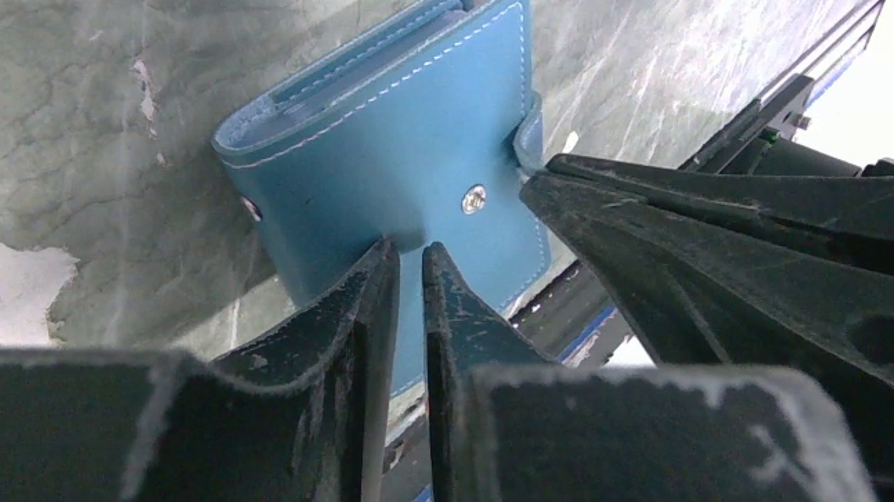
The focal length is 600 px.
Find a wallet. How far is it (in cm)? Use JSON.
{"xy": [386, 147], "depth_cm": 12.9}
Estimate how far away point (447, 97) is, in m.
0.135
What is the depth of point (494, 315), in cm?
9.6
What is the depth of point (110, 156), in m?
0.105
